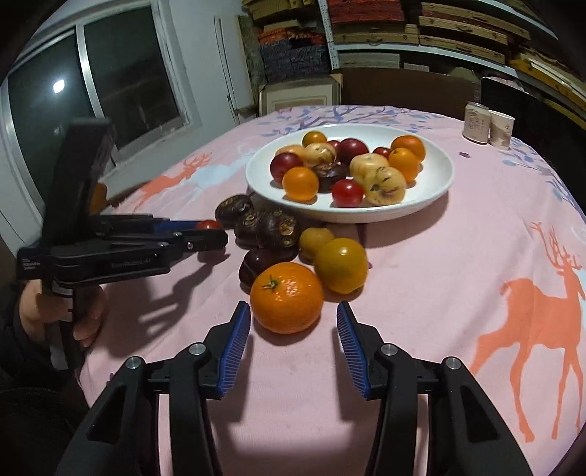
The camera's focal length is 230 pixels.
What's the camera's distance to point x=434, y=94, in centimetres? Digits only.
86.9

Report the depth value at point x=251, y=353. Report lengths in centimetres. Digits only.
13.5

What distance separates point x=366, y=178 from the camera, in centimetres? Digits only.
19.7

